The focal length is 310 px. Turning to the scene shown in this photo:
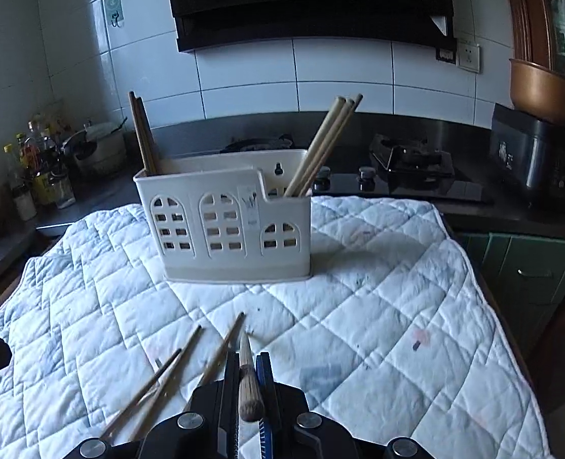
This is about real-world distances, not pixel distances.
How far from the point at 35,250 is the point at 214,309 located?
0.687 m

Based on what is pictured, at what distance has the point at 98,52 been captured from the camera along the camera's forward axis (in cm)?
91.7

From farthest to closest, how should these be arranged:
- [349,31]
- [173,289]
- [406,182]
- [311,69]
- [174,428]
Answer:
[311,69], [349,31], [406,182], [173,289], [174,428]

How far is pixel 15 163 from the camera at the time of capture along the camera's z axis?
76.0cm

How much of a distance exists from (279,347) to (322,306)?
0.240ft

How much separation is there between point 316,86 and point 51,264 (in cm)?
93.3

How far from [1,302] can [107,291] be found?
0.254 meters

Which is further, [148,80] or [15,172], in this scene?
[148,80]

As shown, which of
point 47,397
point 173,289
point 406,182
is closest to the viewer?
point 47,397

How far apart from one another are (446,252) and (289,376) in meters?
0.294

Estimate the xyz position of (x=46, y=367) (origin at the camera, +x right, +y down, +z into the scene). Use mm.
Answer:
(-263, 145, 250)

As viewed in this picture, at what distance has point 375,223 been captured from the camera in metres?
0.493

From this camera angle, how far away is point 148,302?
13.67 inches

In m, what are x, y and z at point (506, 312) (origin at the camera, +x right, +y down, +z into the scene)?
(0.638, 0.192, 0.686)

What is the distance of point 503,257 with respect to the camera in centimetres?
61.4

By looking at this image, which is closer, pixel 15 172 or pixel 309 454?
pixel 309 454

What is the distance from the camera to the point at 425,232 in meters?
0.463

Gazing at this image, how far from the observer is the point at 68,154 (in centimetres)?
76.0

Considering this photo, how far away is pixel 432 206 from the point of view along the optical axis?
1.784 ft

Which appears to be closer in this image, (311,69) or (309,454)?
(309,454)

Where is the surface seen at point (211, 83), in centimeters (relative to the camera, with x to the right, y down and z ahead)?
(-23.1, -52.2, 99.8)

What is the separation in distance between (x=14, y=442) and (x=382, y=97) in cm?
121.7

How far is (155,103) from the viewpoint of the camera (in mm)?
1033
